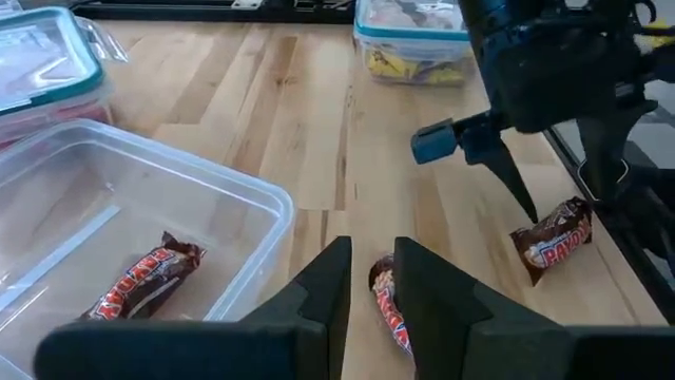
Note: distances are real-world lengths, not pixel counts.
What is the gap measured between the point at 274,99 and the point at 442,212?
0.26 m

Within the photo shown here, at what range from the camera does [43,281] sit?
0.26m

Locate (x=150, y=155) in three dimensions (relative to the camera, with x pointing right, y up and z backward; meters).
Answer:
(-0.148, 0.030, -0.264)

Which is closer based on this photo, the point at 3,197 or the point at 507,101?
the point at 507,101

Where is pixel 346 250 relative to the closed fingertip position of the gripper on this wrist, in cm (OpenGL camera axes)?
(-0.8, 0.3, 1.4)

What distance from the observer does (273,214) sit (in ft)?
0.76

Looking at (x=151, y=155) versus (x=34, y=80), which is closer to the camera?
(x=151, y=155)

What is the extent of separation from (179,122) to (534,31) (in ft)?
1.20

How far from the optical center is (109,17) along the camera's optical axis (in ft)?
2.09

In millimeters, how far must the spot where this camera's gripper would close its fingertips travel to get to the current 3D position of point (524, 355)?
69

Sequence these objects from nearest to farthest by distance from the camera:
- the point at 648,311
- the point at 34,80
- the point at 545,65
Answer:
1. the point at 545,65
2. the point at 648,311
3. the point at 34,80

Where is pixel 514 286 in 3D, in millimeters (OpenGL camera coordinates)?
(132, -70, -258)

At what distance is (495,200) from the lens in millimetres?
322

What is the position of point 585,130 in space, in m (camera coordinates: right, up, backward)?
(0.164, 0.043, -0.226)

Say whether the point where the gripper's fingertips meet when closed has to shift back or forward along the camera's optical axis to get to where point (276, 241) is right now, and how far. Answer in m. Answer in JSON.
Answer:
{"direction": "forward", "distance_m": 0.093}

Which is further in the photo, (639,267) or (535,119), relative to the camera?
(639,267)

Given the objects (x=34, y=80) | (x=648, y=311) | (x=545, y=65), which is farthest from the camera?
(x=34, y=80)

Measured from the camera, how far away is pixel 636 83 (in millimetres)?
199

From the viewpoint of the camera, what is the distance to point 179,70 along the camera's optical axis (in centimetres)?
49.5

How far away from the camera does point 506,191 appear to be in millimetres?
330

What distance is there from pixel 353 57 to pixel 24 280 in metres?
0.47

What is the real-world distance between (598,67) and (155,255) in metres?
0.29

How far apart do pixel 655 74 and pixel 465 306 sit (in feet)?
0.74

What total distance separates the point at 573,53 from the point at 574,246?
160mm

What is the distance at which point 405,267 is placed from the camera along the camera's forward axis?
87mm

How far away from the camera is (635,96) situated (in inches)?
8.01

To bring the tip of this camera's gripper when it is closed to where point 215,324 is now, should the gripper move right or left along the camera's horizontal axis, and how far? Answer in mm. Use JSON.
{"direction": "left", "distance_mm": 23}
